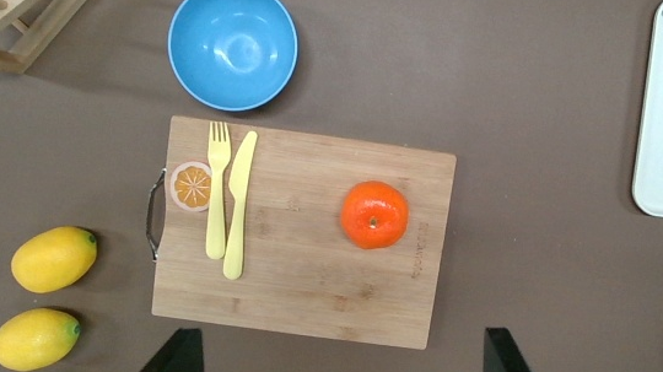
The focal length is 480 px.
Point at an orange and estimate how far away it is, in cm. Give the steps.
Pixel: (375, 214)
Endpoints: (340, 214), (408, 214)
Apparent size = 408 - 340 = 68 px
Physical size ≈ 7.2 cm
Distance = focal length · physical size / apparent size = 480 · 7.2 / 68 = 50.8 cm
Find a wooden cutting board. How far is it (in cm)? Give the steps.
Pixel: (306, 282)
Endpoints: (165, 215), (441, 252)
Apparent size = √((441 - 165)² + (252 - 215)²) = 278 px
Physical size ≈ 32.5 cm
Distance = focal length · physical size / apparent size = 480 · 32.5 / 278 = 56.1 cm
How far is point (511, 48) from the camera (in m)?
0.559
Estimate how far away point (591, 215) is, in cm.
57.7
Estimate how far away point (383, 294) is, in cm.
56.5
